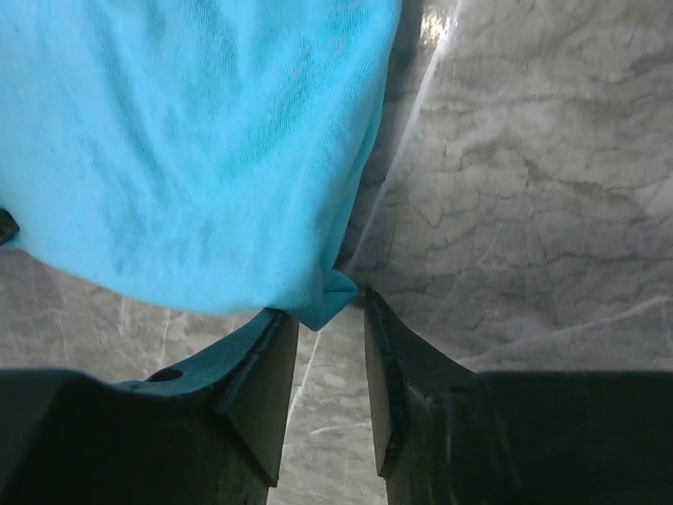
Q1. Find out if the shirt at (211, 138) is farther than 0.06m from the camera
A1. Yes

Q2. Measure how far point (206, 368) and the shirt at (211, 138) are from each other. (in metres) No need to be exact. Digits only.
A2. 0.09

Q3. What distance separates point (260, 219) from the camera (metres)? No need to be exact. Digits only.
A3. 0.14

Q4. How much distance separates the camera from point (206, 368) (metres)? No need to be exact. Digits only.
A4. 0.08

